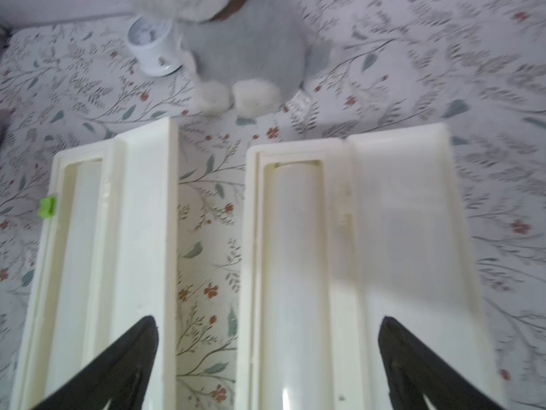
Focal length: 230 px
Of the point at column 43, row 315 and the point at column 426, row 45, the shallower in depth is the point at column 43, row 315.
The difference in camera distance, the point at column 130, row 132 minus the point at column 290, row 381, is 3 inches.
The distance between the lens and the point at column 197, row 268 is 11 inches.
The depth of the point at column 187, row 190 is 12 inches.
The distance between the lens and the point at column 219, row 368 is 10 inches.
